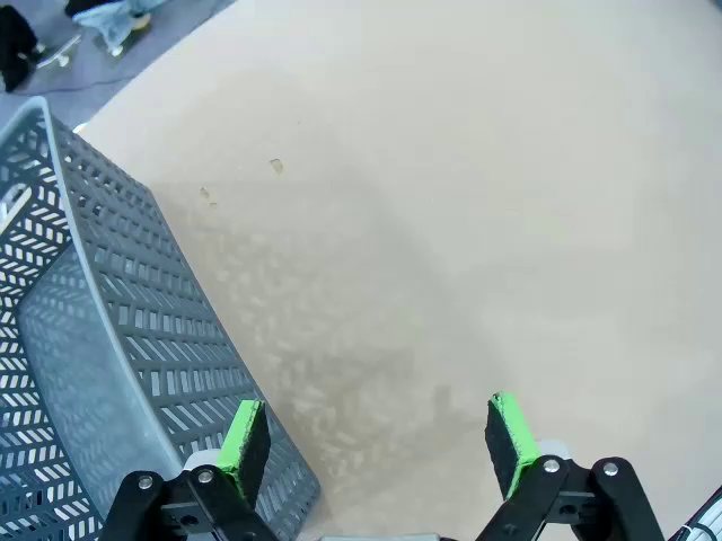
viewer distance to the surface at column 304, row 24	30 cm.
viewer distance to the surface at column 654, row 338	22 cm.
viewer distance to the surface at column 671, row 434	21 cm.
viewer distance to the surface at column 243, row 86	30 cm.
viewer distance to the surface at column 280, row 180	28 cm.
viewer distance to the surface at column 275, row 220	28 cm.
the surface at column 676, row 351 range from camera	22 cm.
